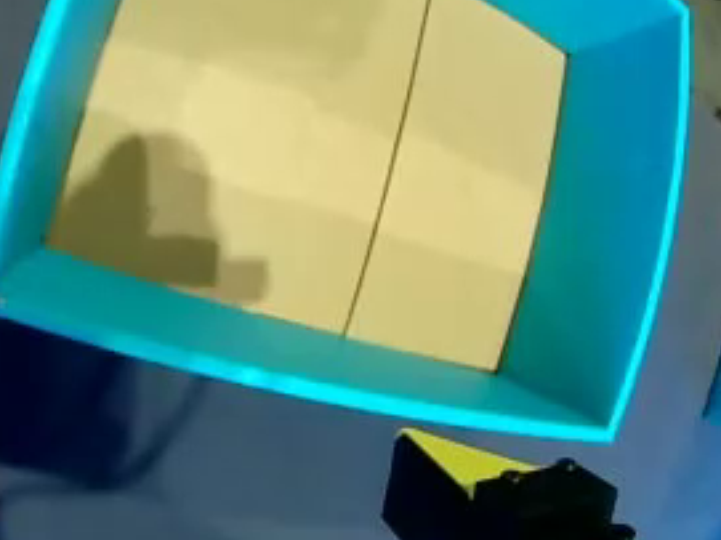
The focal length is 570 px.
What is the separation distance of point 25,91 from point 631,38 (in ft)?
1.361

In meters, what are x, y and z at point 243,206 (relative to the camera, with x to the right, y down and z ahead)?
(-0.075, -0.041, 0.356)

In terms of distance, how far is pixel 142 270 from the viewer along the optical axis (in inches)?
13.15

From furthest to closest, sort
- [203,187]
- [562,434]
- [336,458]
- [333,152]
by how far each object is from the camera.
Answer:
1. [336,458]
2. [333,152]
3. [203,187]
4. [562,434]

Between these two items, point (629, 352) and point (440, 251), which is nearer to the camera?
point (629, 352)

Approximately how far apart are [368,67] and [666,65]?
22.4 cm

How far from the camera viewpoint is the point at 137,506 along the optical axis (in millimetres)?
360

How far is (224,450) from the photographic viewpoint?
379mm

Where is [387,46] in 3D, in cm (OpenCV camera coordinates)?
(2.5, -15.7, 38.2)

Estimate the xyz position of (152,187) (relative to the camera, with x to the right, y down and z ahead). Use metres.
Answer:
(-0.128, -0.051, 0.331)

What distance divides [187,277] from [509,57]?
0.304 metres

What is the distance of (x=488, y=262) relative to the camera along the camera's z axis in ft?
1.437

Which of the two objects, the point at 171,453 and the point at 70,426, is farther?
the point at 171,453

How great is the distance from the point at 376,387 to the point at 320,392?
0.130 ft

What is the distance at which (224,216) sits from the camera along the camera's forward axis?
352 millimetres

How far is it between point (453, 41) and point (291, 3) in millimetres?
130

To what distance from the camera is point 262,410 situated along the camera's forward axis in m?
0.386

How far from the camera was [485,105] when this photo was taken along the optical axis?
0.420 m

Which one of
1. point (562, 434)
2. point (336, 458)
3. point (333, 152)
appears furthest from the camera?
point (336, 458)

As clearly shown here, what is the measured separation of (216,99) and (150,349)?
190 millimetres

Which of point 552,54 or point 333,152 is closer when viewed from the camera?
point 333,152

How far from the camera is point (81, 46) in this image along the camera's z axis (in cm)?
23.8

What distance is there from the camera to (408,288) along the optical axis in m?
0.412
